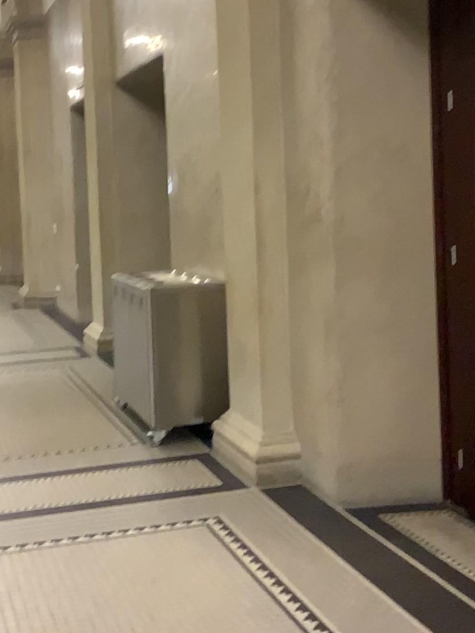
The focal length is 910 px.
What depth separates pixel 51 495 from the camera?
482 cm

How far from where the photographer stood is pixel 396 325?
15.4 ft

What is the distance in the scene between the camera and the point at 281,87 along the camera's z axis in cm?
481

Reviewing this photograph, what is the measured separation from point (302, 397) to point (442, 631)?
158 cm

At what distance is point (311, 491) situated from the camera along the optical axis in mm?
4853

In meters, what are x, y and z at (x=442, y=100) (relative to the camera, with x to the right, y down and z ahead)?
(1.00, -1.05, 4.39)

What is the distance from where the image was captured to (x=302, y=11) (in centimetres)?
448

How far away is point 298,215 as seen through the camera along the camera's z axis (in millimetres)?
4668

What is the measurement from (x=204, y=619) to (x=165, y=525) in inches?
37.5

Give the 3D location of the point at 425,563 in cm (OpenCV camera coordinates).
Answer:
(79, 104, 404)

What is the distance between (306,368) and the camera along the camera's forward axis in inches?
186

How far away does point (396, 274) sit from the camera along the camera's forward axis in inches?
183

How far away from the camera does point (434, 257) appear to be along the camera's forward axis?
4.49 metres

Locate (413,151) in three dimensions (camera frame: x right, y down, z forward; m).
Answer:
(0.89, -0.84, 4.59)
